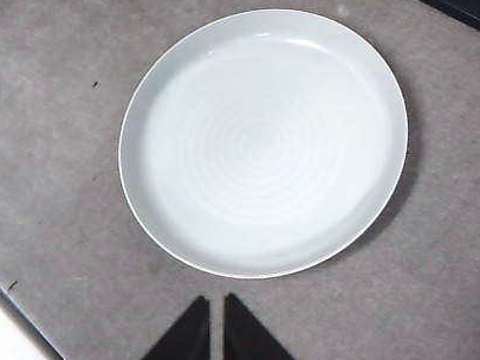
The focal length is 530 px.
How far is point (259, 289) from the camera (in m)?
0.33
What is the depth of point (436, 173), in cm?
32.2
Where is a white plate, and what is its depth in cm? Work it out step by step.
Pixel: (264, 147)
Opposite edges: (160, 246), (365, 40)
Span in pixels = √((365 − 160)² + (246 − 40)²) = 291 px
True span ≈ 18.5 cm
Distance = focal length × true span ÷ span in pixels = 530 × 18.5 ÷ 291 = 33.7 cm
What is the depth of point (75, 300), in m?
0.36
